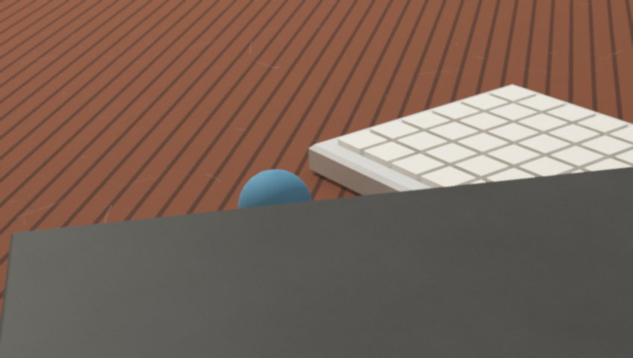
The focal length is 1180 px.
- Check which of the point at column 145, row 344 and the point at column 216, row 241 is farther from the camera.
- The point at column 216, row 241
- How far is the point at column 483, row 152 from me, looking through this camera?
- 513mm
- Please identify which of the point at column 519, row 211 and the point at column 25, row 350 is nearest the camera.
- The point at column 25, row 350
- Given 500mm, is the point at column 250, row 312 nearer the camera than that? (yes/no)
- Yes
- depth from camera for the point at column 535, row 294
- 254mm
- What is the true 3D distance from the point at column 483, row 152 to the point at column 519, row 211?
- 223mm
